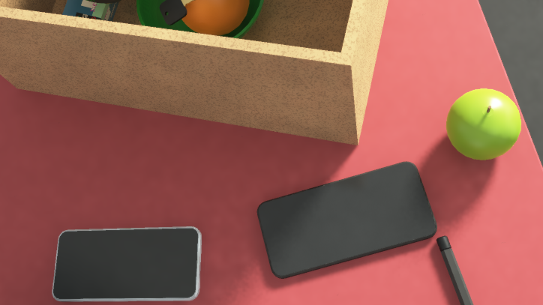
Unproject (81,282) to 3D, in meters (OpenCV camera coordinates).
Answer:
(-0.183, 0.125, 0.634)

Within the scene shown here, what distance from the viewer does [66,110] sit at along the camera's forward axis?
2.330 ft

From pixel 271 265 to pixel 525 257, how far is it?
0.226m

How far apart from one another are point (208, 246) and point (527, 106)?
0.953m

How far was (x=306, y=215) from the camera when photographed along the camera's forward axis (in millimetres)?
622

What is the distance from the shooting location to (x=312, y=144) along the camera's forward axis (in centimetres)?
65.4

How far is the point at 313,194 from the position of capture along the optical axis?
0.628 metres

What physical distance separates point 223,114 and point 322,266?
6.94 inches

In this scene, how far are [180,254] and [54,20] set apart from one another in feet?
0.789

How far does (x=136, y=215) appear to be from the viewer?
657 mm

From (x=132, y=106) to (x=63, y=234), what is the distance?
0.488ft

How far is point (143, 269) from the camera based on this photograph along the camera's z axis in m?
0.628

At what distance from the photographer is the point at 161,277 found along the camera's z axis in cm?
62.3

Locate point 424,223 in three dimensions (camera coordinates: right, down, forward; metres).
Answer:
(0.139, 0.065, 0.603)

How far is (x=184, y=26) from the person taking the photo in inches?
28.13

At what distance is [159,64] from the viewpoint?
1.869ft

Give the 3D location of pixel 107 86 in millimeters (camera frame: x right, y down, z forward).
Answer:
(-162, -65, 654)

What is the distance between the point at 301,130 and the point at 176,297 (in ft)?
0.648
